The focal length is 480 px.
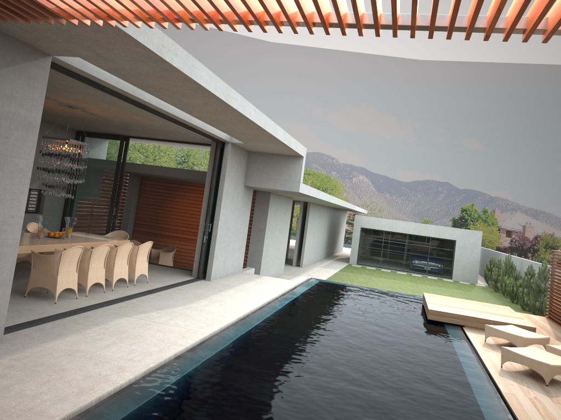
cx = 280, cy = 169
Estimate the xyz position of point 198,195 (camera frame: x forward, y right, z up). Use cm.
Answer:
(1632, -278, -88)

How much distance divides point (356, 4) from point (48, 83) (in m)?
6.01

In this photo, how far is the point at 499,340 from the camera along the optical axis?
29.1ft

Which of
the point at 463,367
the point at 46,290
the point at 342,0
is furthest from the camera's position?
the point at 46,290

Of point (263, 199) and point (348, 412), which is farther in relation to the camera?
point (263, 199)

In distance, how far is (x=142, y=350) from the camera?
5710 mm

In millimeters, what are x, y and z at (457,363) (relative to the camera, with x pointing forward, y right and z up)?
(6988, 2558, -2805)

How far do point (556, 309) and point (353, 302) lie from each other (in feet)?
17.6

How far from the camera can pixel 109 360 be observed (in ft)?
17.1

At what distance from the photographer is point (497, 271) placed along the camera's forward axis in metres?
22.8

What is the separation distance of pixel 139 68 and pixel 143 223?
11869 mm

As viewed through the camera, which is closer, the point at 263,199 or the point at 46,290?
the point at 46,290

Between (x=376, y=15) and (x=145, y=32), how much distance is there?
2.67 meters

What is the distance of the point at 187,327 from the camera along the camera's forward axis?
273 inches

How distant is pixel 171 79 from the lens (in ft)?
19.6

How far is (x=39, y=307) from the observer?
6.90 m

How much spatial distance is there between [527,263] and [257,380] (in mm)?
18308

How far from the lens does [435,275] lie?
86.1 feet

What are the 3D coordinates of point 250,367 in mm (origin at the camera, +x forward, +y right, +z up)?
(5644, -354, -2310)

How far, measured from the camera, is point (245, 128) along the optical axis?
9.05 m

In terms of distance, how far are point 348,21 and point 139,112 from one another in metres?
6.43

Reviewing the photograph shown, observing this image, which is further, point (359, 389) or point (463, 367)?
point (463, 367)

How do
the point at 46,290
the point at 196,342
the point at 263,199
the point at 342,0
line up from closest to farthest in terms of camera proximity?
the point at 342,0
the point at 196,342
the point at 46,290
the point at 263,199
